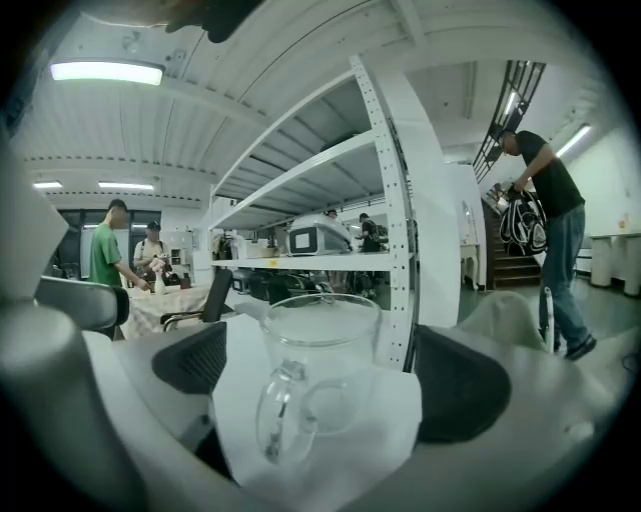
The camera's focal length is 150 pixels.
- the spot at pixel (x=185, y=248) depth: 329.9 centimetres
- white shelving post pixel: (x=401, y=199)
